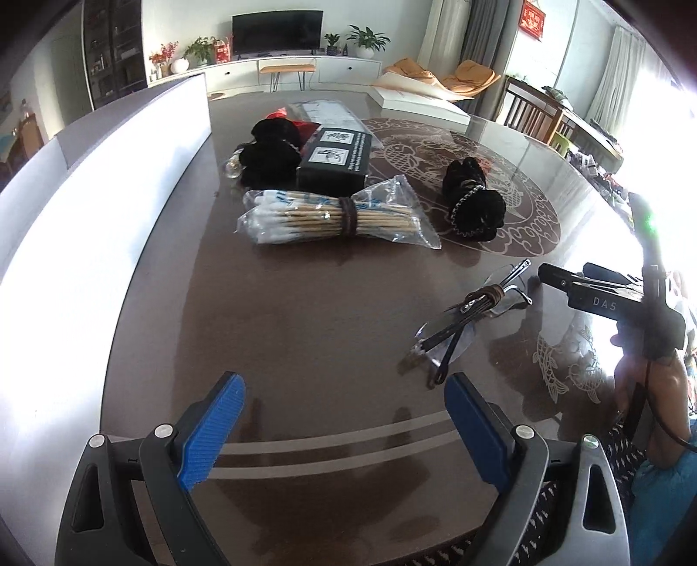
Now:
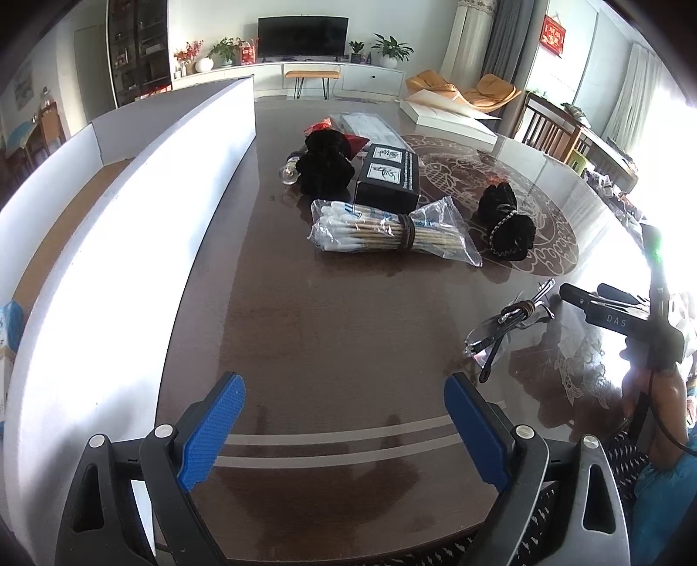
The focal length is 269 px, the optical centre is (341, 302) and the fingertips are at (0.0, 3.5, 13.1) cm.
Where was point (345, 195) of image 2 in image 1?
[292, 183]
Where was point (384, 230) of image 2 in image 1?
[321, 215]
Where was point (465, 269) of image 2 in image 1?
[427, 253]
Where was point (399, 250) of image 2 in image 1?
[342, 236]
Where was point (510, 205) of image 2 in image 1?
[475, 180]
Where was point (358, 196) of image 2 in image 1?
[301, 182]
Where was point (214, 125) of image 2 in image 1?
[156, 126]
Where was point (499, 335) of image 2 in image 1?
[457, 328]
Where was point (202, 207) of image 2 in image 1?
[145, 210]
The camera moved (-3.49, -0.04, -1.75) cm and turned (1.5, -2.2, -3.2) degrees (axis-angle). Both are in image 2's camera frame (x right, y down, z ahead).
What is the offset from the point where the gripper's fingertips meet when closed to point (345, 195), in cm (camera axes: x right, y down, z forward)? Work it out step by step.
Same point in image 1: (292, 183)
Lens distortion: too large to triangulate
Depth ≈ 24.3 cm
Right of the camera ≈ 0.4 cm
Down from the camera ≈ -10.3 cm
From the fingertips = (right, down, depth) - fingertips = (0.4, -10.3, 24.3) - (0.0, 3.5, 13.1) = (0.4, -13.8, 11.2) cm
Would the fingertips close on that exact spot? no
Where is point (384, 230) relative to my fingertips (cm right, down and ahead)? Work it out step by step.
Same point in image 1: (321, 215)
Lens distortion: small
Corrected for the turn = (321, 215) rotated by (-1.5, 2.2, 3.2) degrees = (336, 222)
Disparity in x = 336 - 384 = -48 px
Pixels from centre = 336 - 341 = -5 px
Depth = (focal length × move right - pixels from centre × move ahead) / disparity = (269 × (-3.49) - (-5) × (-1.75)) / (-48) = (-938.81 - 8.75) / (-48) = -947.56 / (-48) = 19.7 cm
Right of the camera ≈ 3.3 cm
Down from the camera ≈ -5.5 cm
From the fingertips = (right, down, depth) - fingertips = (3.3, -5.5, 19.7) - (0.0, 3.5, 13.1) = (3.3, -9.0, 6.6) cm
Would the fingertips close on that exact spot? no
